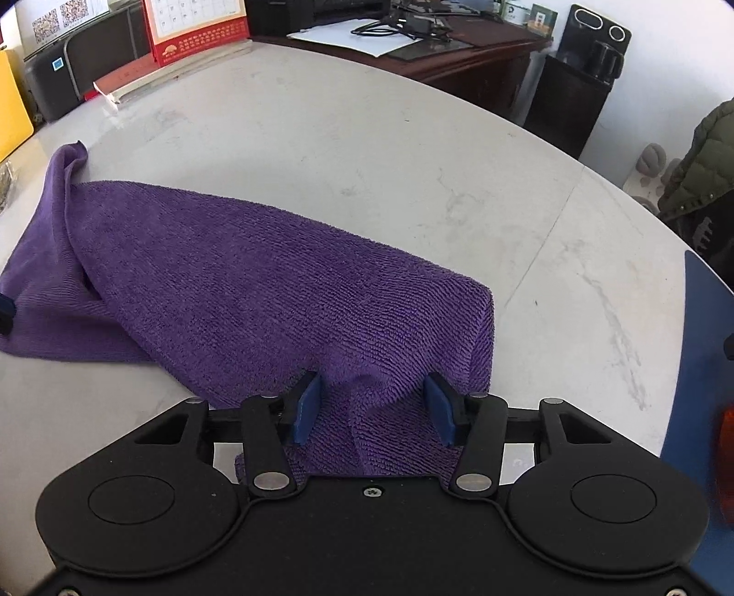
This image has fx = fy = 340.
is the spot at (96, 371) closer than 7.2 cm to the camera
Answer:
no
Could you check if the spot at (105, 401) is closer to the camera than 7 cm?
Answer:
no
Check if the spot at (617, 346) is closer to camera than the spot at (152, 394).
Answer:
no
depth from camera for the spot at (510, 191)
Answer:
27.2 cm
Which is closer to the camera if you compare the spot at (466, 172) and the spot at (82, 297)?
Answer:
the spot at (82, 297)
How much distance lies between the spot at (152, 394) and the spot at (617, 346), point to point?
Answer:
29.8 cm
